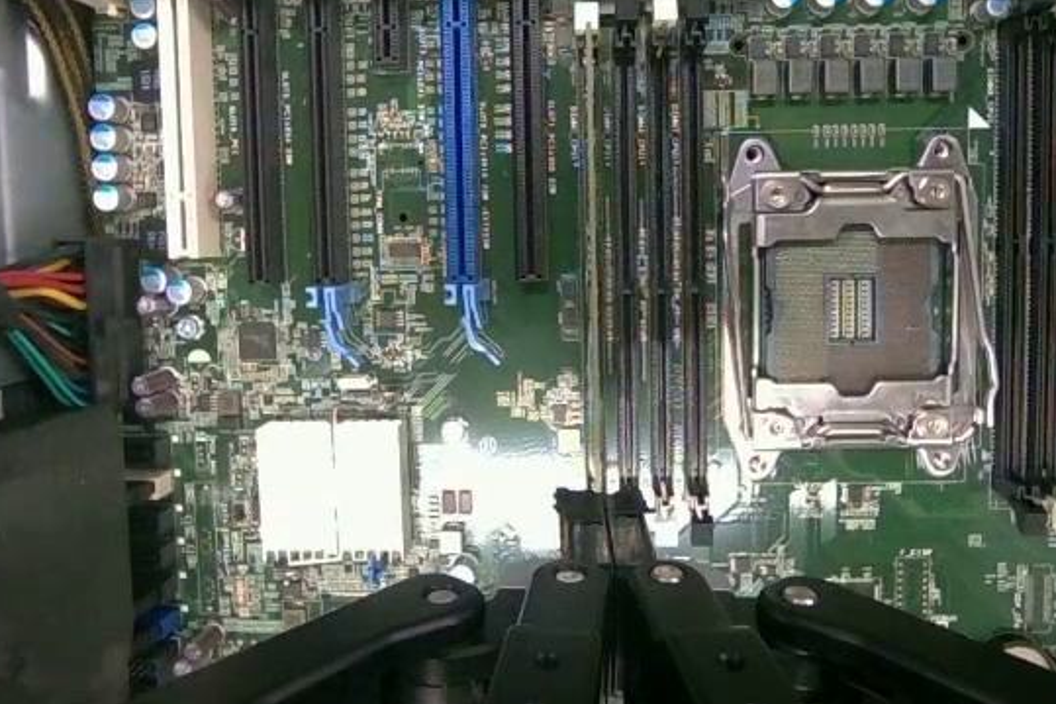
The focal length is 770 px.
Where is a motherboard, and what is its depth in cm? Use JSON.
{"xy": [674, 151], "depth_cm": 23.2}
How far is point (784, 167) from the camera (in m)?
0.232
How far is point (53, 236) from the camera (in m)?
0.229
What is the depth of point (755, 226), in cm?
22.9
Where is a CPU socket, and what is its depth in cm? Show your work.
Location: (857, 342)
Edges: (857, 174), (860, 446)
Span in the image = √((860 − 857)² + (446 − 174)²) = 272 px
Physical span ≈ 8.2 cm
Depth = focal length × physical span / span in the image = 770 × 8.2 / 272 = 23.2 cm
